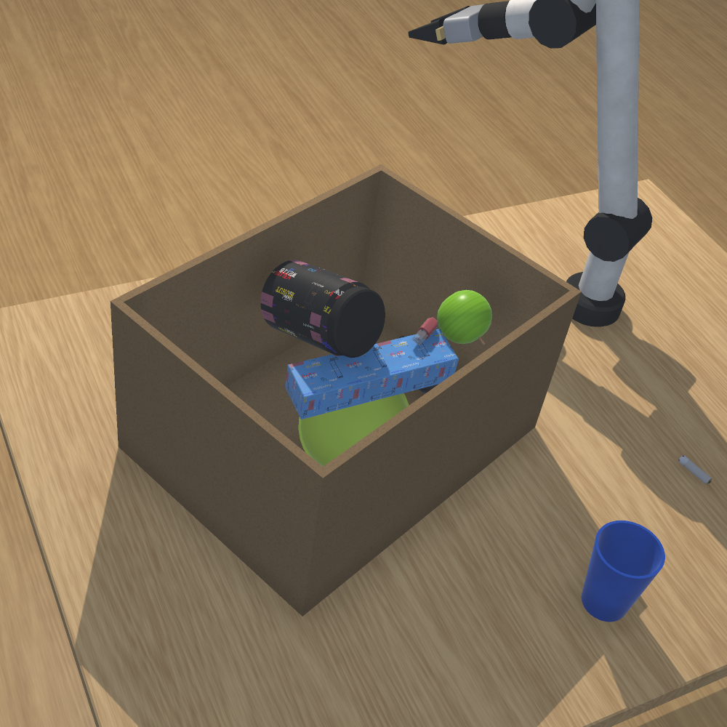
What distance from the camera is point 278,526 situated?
1.05m

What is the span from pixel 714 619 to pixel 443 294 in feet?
1.58

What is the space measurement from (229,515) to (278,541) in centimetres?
7.6

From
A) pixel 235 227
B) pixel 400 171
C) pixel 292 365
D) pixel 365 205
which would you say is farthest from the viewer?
pixel 400 171

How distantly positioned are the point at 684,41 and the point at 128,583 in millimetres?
3457

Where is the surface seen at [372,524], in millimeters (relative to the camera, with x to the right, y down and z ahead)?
(9, 164, 1103)

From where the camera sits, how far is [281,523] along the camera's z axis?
3.413 ft

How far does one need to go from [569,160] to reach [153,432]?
238.6 centimetres

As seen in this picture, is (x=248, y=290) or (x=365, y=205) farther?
(x=365, y=205)

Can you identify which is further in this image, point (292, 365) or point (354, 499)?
point (292, 365)

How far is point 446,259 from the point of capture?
4.240 feet

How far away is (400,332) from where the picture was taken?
55.73 inches

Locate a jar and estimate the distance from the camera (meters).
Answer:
(323, 308), 1.139 meters

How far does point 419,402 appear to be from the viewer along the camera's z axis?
1.03 metres

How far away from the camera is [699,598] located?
1176mm

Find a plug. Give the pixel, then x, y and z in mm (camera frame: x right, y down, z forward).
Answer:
(425,331), at (69, -36, 1206)

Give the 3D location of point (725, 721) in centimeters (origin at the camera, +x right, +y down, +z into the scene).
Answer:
(65.9, 65.2, 197.4)

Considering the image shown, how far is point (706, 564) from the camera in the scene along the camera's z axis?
1.21 meters

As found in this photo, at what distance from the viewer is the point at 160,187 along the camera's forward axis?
292.3 cm
